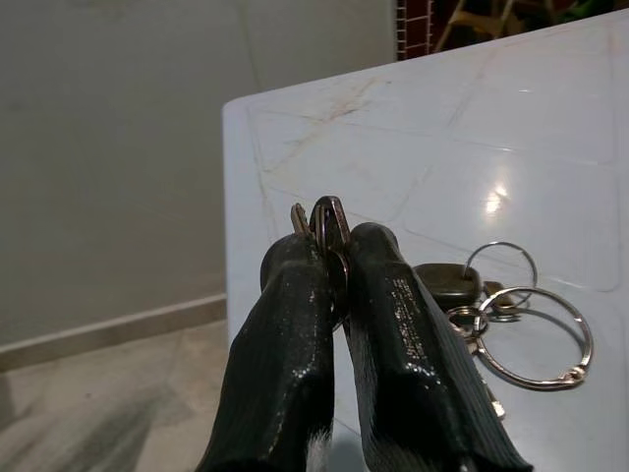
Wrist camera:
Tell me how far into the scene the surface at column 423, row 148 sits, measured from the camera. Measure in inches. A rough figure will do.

around 12 inches

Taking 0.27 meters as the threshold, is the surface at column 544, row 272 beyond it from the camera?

no

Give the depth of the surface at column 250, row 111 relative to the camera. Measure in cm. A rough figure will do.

around 42 centimeters

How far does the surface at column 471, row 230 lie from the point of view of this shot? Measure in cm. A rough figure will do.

around 22 centimeters

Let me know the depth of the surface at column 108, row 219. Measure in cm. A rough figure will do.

around 93 centimeters

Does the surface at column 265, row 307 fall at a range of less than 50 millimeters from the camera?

no

